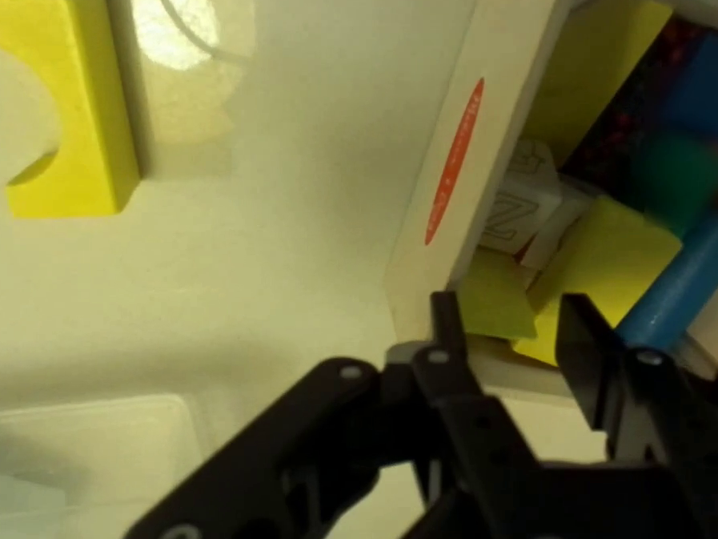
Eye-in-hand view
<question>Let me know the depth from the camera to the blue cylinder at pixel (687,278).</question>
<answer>20.1cm.</answer>
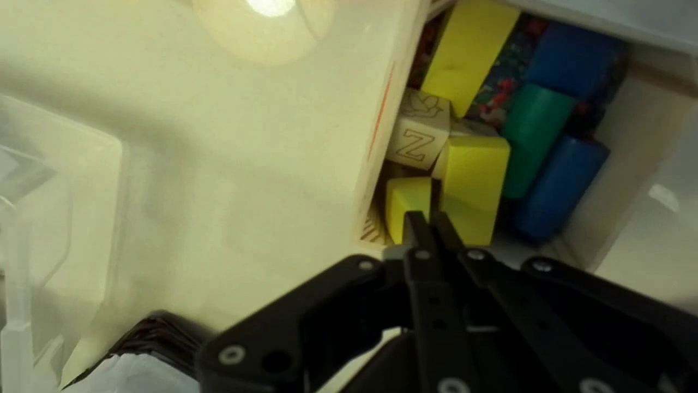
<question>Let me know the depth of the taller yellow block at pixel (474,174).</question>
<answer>19.4cm.</answer>
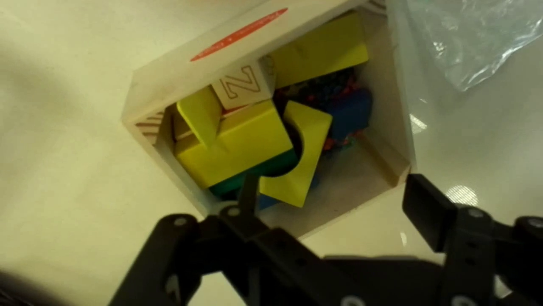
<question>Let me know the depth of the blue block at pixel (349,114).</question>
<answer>20.7cm.</answer>
